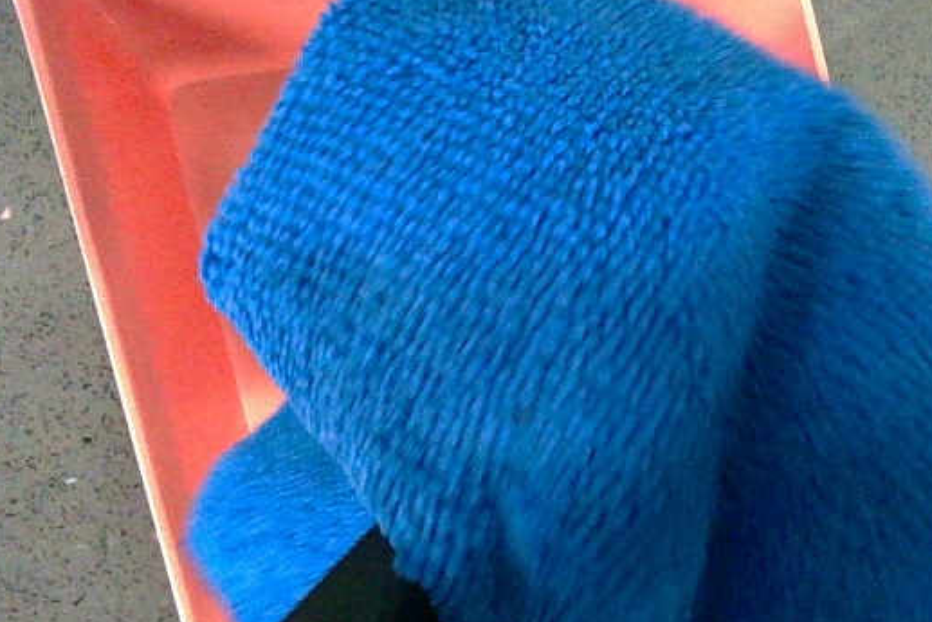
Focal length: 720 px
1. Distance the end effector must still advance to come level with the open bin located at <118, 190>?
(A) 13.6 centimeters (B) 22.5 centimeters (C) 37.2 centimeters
A
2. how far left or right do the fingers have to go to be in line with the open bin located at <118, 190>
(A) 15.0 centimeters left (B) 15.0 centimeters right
A
